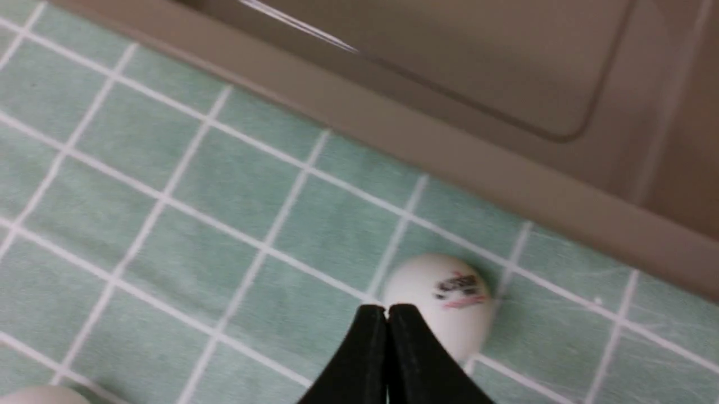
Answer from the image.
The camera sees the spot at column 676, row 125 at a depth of 0.240 m.
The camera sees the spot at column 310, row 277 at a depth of 0.212 m.
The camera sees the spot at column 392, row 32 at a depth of 0.248 m.
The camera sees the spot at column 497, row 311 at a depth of 0.207 m.
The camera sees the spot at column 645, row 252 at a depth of 0.208 m.
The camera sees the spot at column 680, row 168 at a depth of 0.233 m.
